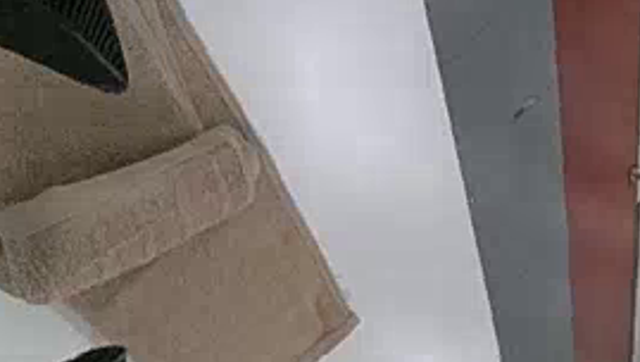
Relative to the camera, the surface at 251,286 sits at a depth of 0.411m.
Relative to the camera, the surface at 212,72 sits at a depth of 0.357m.
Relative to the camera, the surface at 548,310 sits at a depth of 2.792m.
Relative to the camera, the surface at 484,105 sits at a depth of 1.954m.
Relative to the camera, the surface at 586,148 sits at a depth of 2.584m.
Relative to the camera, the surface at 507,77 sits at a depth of 2.013m.
